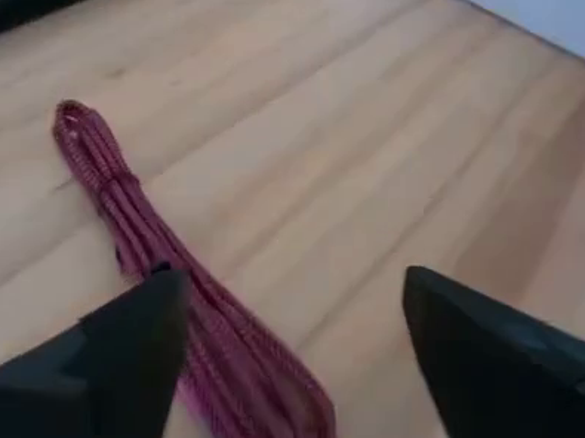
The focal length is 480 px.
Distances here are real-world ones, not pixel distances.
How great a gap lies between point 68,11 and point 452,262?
0.811 feet

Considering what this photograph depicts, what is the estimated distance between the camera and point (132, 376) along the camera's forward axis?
0.230ft

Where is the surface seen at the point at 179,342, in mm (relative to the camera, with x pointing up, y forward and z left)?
(-25, 97, 23)

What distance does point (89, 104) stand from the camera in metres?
0.23

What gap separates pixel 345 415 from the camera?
0.16 m

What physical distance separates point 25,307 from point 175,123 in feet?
0.35

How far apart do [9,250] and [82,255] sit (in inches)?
1.07

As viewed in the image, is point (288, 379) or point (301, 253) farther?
point (301, 253)

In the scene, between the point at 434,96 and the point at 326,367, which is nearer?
the point at 326,367

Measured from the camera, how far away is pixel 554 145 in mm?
251

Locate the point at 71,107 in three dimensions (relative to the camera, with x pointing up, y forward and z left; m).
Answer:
(0.048, 0.199, 0.095)

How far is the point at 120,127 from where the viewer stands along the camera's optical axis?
21.9 cm

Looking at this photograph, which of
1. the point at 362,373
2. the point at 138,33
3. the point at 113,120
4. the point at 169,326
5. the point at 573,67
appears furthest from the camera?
the point at 573,67

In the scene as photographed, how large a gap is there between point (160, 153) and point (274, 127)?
0.06 m

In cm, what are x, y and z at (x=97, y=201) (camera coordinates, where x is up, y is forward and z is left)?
(0.7, 18.4, 7.7)

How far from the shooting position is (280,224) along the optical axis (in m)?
0.20

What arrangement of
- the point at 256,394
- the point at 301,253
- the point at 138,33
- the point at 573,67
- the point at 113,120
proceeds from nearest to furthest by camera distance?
the point at 256,394 < the point at 301,253 < the point at 113,120 < the point at 138,33 < the point at 573,67

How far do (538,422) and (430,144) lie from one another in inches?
7.35

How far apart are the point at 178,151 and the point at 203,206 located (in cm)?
3.3

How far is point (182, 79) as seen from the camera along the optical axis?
24.4cm

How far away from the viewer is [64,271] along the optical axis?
173mm

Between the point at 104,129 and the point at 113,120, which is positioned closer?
the point at 104,129

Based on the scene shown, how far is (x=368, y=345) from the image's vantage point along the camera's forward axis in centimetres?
17.4
